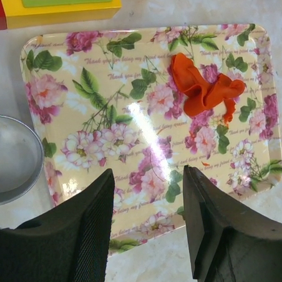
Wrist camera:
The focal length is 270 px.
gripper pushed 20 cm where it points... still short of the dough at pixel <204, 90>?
No
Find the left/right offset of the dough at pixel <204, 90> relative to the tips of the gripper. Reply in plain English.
Looks like 6 cm to the right.
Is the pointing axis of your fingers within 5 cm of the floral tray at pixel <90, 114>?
No
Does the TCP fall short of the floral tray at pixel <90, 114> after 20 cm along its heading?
No
